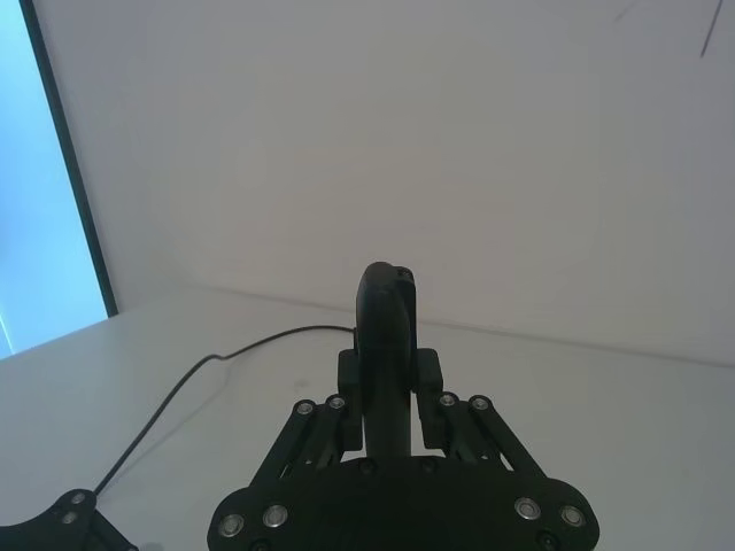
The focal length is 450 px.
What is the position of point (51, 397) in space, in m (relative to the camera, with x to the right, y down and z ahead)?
(-0.365, 0.140, 0.512)

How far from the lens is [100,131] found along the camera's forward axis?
83.4 centimetres

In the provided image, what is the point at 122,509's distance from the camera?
1.169 feet

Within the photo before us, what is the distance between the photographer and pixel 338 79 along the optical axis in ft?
1.873

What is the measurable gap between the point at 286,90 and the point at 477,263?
0.346 metres

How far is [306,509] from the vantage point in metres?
0.101

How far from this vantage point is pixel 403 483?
10.8cm

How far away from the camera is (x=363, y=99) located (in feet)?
1.843

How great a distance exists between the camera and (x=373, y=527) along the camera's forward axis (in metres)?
0.096

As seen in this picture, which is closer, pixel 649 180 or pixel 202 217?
pixel 649 180

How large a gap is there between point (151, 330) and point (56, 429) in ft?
0.740

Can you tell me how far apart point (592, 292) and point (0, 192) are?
1248 mm

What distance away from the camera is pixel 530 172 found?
0.502 meters

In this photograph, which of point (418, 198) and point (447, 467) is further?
point (418, 198)

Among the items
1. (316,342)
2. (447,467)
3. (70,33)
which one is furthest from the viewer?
(70,33)

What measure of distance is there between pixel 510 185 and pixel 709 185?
18.8cm

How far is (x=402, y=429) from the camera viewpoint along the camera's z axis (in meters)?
0.163

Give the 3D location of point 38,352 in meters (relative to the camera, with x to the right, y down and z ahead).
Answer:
(-0.460, 0.108, 0.621)

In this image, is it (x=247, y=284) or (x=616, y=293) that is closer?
(x=616, y=293)

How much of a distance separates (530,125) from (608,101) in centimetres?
7.6

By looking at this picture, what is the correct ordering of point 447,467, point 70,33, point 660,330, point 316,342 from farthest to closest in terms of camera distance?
1. point 70,33
2. point 316,342
3. point 660,330
4. point 447,467

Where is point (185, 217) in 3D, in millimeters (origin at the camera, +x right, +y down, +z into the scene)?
(-330, -104, 806)

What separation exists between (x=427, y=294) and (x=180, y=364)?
336mm
